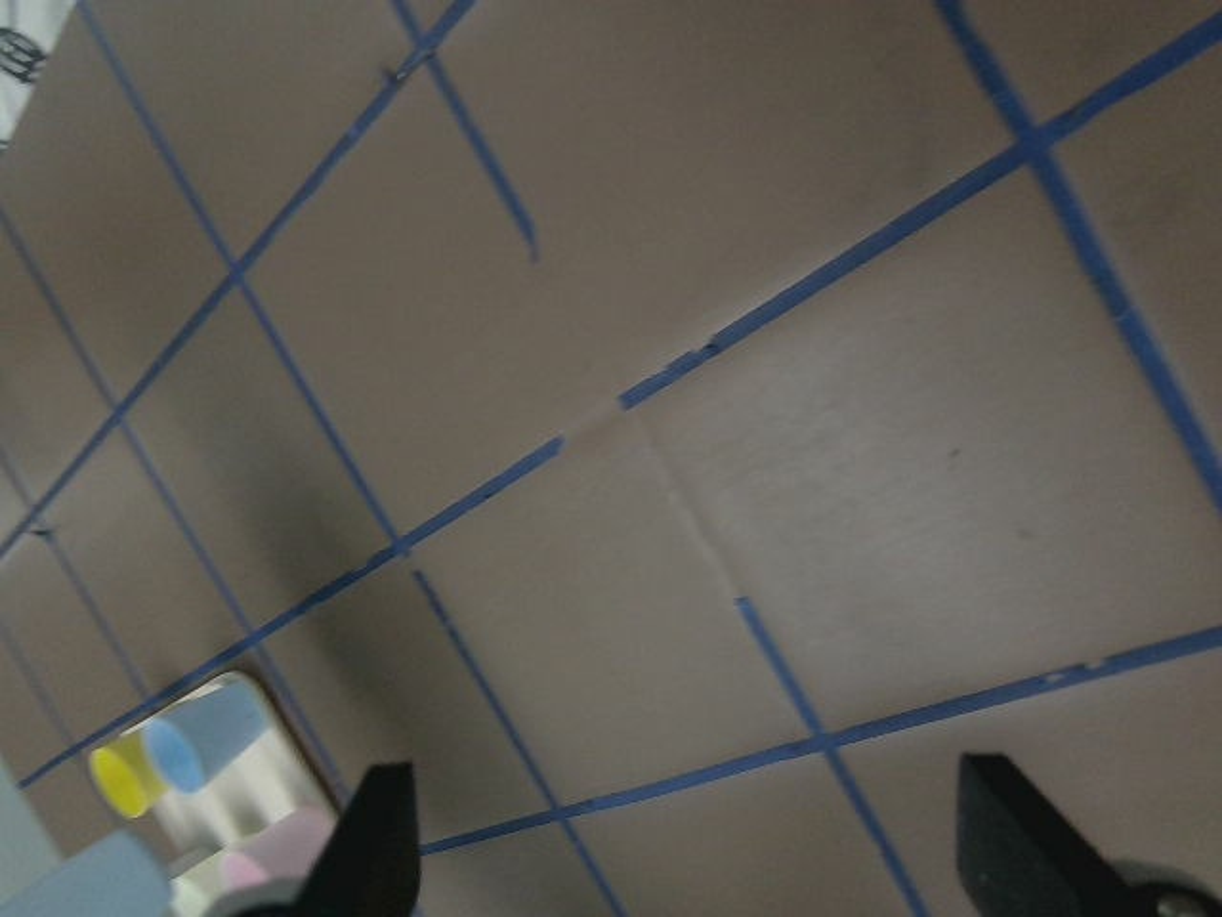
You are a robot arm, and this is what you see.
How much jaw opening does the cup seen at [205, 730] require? 2.7 in
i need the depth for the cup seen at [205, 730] 30.0 in
